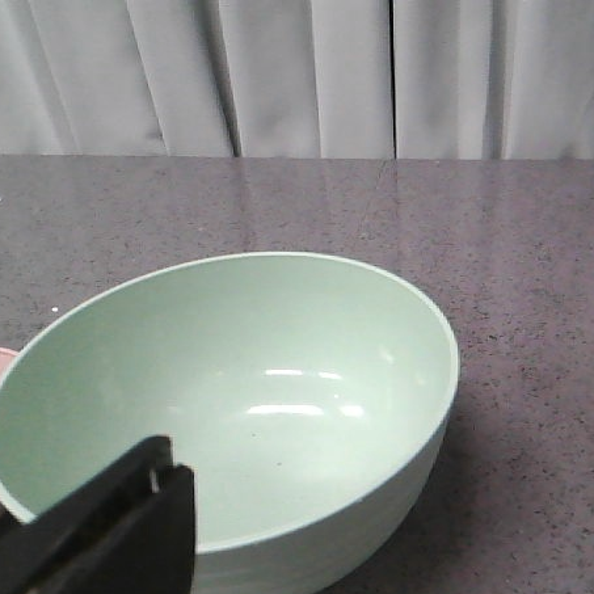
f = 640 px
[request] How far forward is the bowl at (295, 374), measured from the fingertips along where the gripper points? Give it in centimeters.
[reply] Approx. 24.2 centimeters
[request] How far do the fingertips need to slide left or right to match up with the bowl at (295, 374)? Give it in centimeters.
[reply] 5.6 centimeters to the left
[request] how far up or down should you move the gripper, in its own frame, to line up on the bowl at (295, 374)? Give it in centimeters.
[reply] 10.4 centimeters down
